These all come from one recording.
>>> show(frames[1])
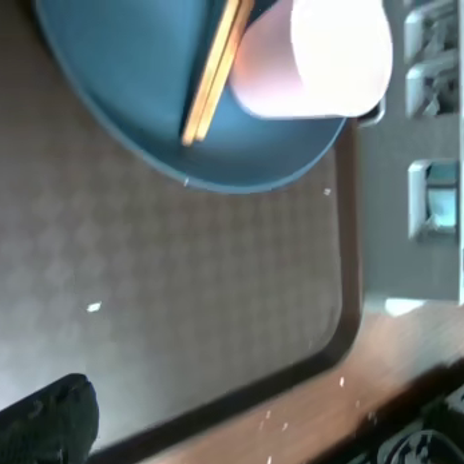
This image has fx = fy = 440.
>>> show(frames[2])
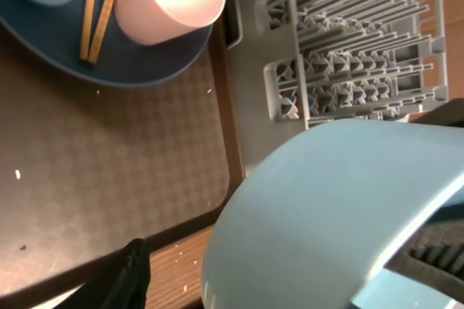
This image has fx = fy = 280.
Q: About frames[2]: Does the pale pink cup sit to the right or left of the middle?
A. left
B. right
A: A
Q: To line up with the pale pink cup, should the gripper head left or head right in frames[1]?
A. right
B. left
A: A
